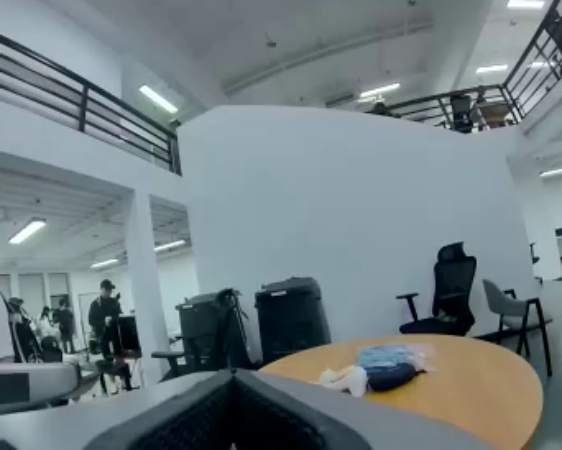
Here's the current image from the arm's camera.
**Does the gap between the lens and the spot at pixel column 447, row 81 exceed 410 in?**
No

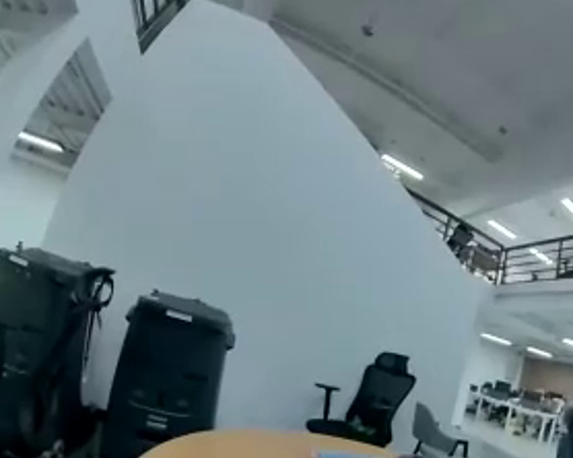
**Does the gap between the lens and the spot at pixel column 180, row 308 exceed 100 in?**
No

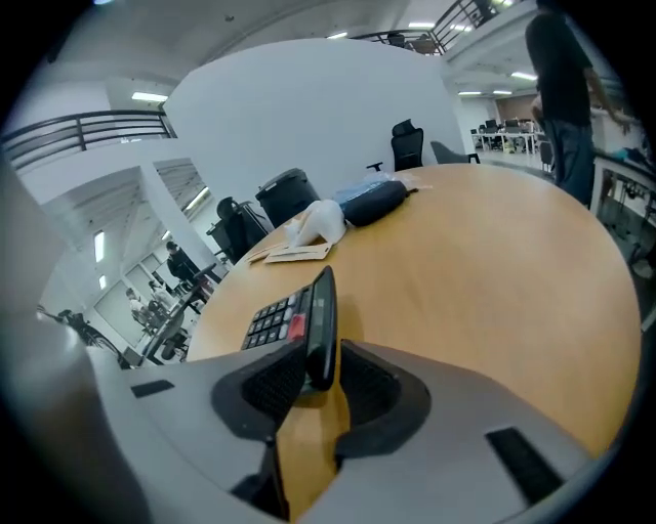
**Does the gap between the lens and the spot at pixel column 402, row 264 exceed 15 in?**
No

